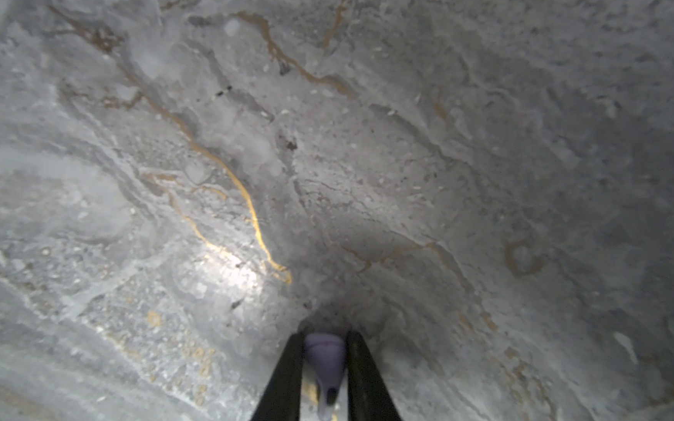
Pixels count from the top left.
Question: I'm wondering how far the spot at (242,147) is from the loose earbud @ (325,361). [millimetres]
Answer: The actual distance between the loose earbud @ (325,361) and the spot at (242,147) is close to 75 millimetres.

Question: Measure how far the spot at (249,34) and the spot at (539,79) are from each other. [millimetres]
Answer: The distance separating the spot at (249,34) and the spot at (539,79) is roughly 97 millimetres.

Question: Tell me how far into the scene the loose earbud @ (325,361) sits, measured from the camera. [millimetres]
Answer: The loose earbud @ (325,361) is at a depth of 91 millimetres.

